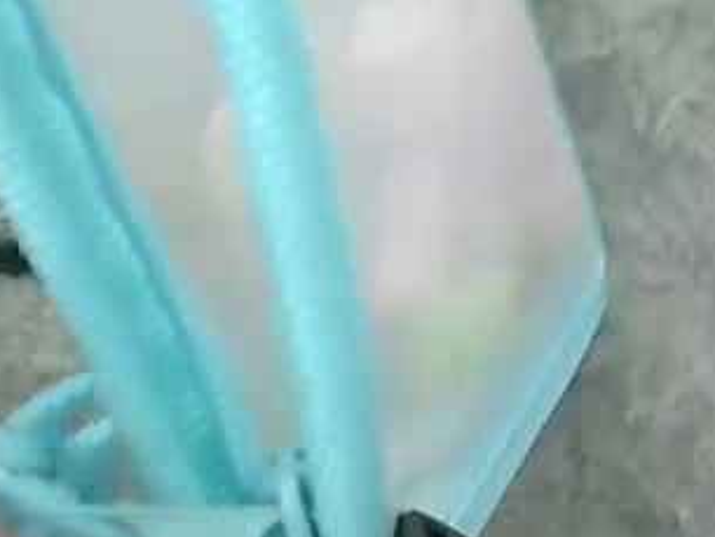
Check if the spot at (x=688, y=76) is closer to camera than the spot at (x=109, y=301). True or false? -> False
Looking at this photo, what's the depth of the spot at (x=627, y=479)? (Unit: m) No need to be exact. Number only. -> 0.27
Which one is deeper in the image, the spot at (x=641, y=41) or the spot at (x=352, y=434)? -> spot at (x=641, y=41)
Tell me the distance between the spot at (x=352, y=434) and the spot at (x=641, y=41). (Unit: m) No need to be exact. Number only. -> 0.22
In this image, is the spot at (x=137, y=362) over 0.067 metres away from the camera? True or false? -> True
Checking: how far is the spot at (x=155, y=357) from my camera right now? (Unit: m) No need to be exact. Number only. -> 0.10
